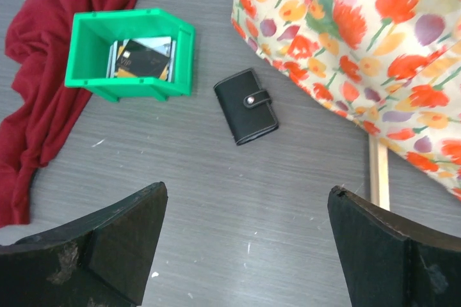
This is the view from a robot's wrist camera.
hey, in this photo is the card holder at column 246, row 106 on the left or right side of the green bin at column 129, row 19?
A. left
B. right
B. right
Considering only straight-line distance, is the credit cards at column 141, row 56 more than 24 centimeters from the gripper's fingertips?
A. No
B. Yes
B. Yes
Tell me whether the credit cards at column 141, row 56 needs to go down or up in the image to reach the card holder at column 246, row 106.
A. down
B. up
A. down
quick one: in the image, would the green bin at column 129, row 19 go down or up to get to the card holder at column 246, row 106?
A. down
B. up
A. down
